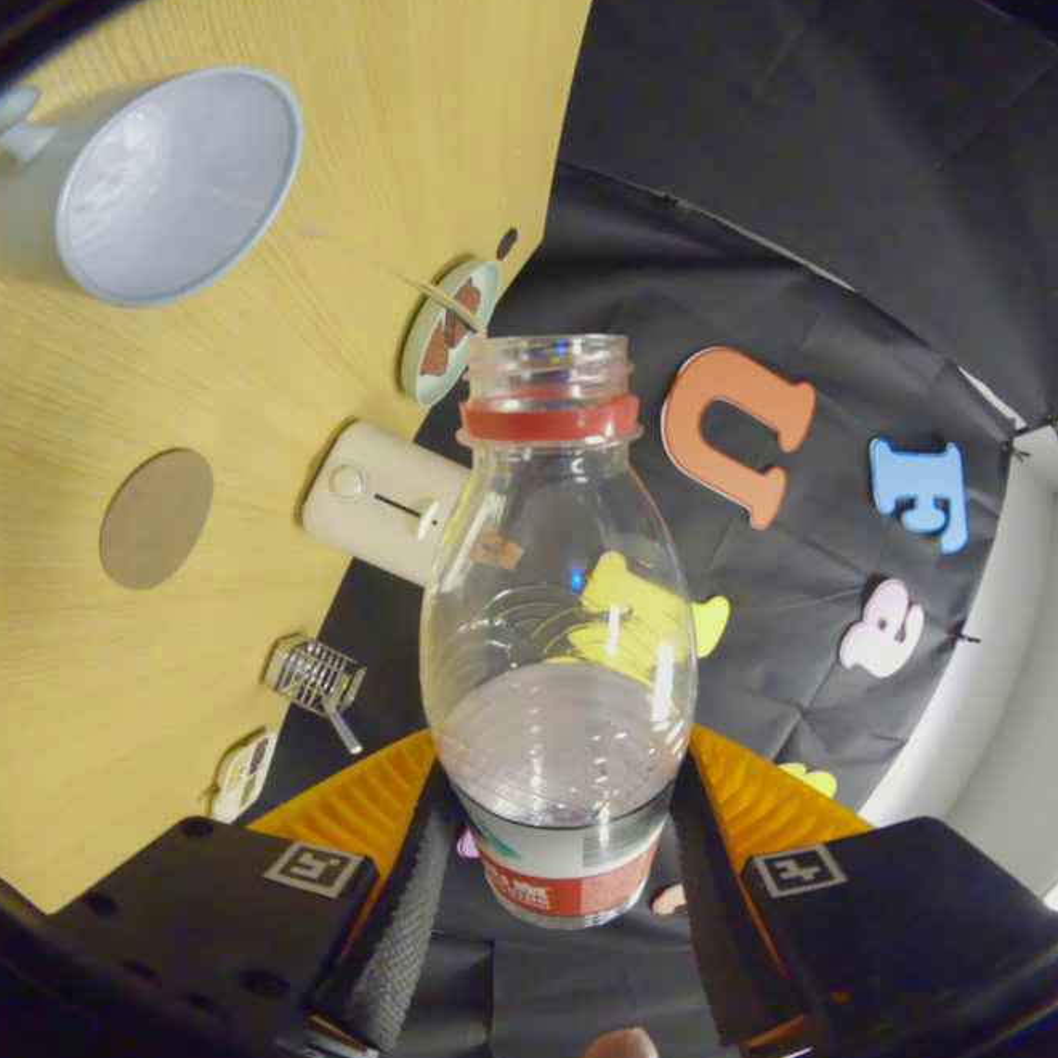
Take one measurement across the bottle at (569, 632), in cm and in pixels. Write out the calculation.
True size: about 5.2 cm
Endpoints: (420, 632), (691, 632)
Apparent size = 691 - 420 = 271 px
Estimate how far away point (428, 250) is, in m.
0.427
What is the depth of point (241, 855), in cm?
5.9
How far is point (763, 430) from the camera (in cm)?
97.2
